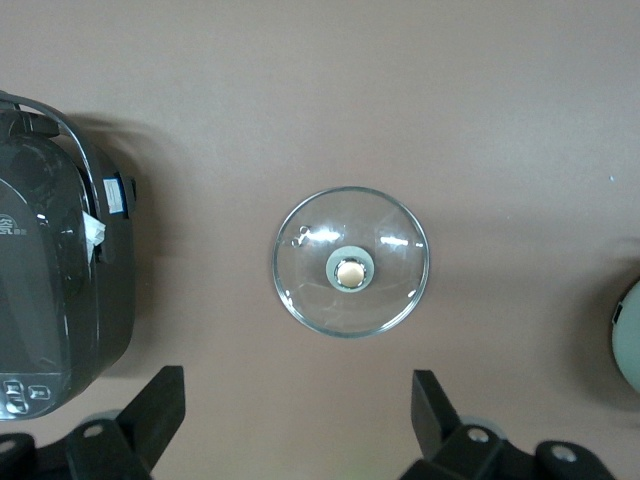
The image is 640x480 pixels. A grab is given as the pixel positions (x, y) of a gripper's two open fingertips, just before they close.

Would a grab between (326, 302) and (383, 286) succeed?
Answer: No

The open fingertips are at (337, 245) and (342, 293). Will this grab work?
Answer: Yes

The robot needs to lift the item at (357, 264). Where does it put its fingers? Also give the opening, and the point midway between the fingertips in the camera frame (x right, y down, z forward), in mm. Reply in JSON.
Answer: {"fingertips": [[320, 274], [379, 262]], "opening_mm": 89, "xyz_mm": [39, 36, 574]}

